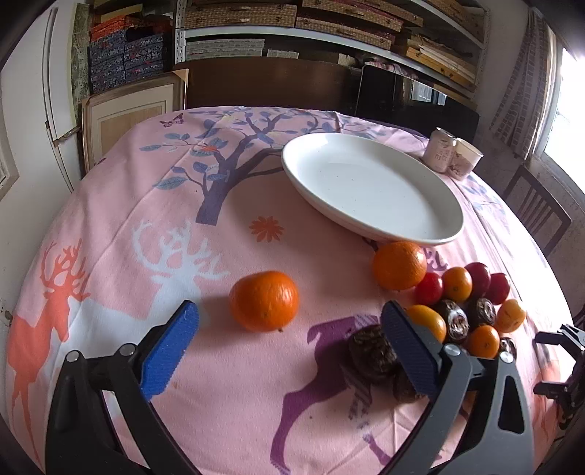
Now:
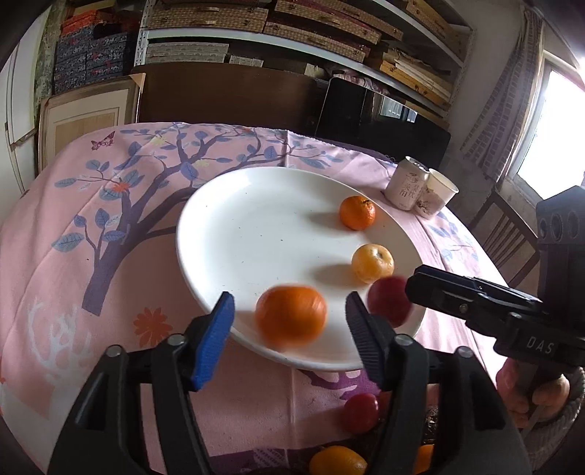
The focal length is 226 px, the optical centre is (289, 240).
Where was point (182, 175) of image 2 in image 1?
[261, 140]
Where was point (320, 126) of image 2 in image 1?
[358, 111]
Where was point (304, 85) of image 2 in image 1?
[339, 74]
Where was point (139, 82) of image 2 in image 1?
[183, 77]
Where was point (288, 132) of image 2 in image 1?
[336, 113]
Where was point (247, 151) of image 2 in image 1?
[308, 126]
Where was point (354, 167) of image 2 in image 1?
[396, 139]
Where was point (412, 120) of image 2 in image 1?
[442, 103]
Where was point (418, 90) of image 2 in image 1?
[444, 73]
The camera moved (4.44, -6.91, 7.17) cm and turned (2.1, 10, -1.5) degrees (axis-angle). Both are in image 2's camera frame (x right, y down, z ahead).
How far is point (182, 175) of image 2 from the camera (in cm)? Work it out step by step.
Match in image 1: (261, 140)
Lens distortion: too large to triangulate
Depth ~ 27.9 cm
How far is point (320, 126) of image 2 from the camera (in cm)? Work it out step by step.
Match in image 1: (358, 111)
Lens distortion: too large to triangulate
Depth ~ 97.6 cm
